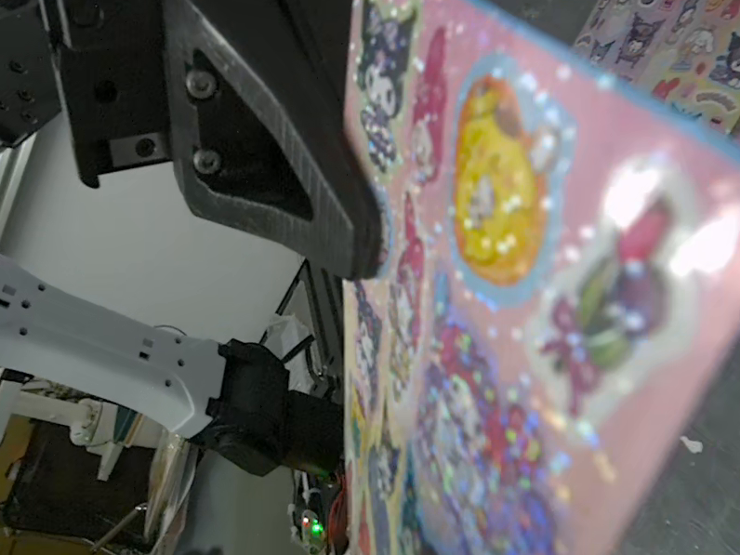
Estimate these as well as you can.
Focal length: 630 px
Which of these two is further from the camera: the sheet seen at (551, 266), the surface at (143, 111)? The surface at (143, 111) sits farther back.
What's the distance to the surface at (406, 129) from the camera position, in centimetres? That's 9.3 cm.
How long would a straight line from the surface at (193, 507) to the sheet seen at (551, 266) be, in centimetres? Roughly 97.1 cm.
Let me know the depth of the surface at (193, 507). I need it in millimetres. Estimated at 933 mm.
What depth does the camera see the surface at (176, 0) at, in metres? The surface at (176, 0) sits about 0.135 m away.
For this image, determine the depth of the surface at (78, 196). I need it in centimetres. It's roughly 74.8 cm from the lens.
